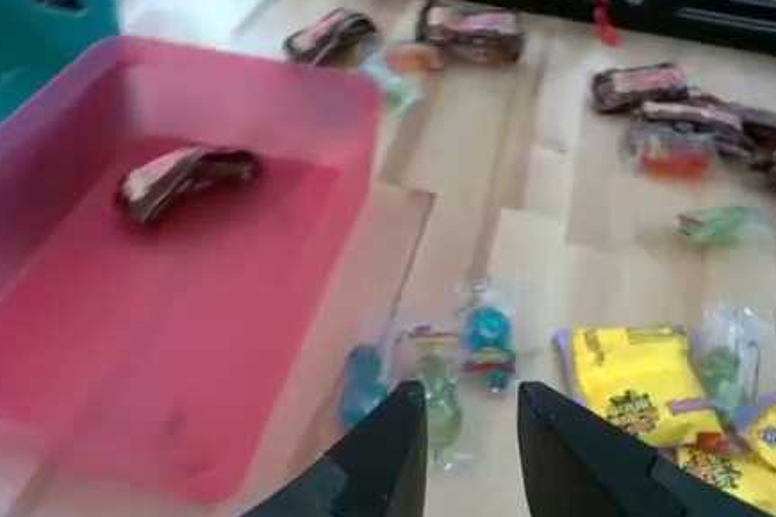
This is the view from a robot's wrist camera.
Query: How far the fingers are from the red plastic bin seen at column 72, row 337?
Result: 27cm
